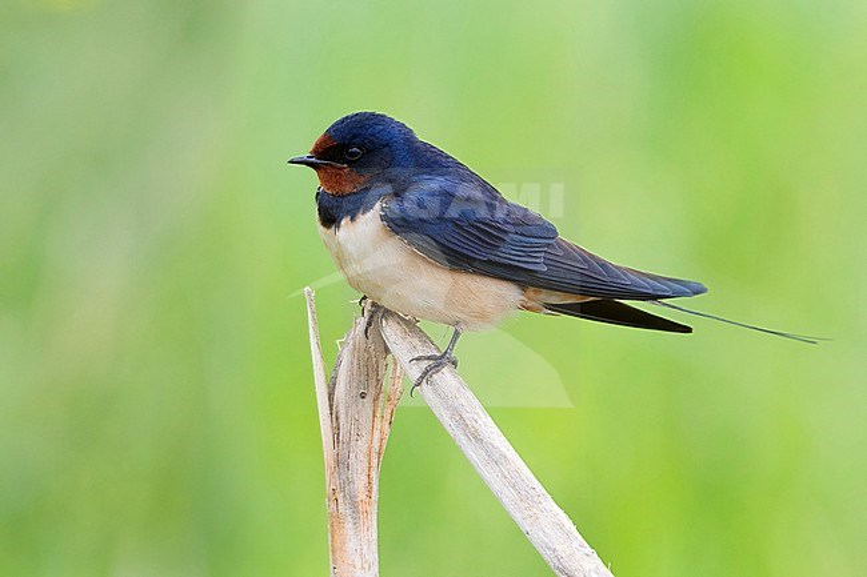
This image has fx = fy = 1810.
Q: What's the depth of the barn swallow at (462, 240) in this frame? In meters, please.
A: 0.612
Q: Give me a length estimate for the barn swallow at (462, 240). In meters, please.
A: 0.183
